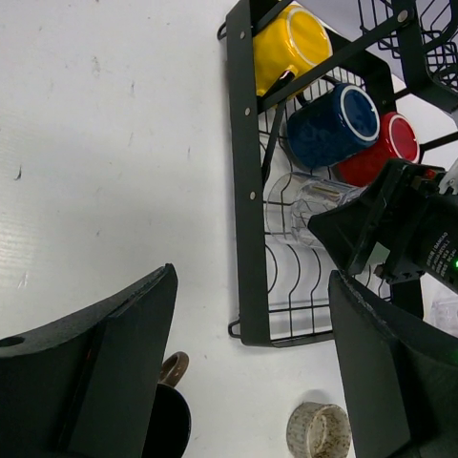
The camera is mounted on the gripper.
| left/right shift for the navy mug at 337,126 | right: 3 inches |
| the dark brownish mug at 169,428 side relative to gripper (left/right) | left |
| the red mug at 360,169 left/right of gripper | right |
| jaw tip to the yellow mug at 294,43 distance | 13 inches |
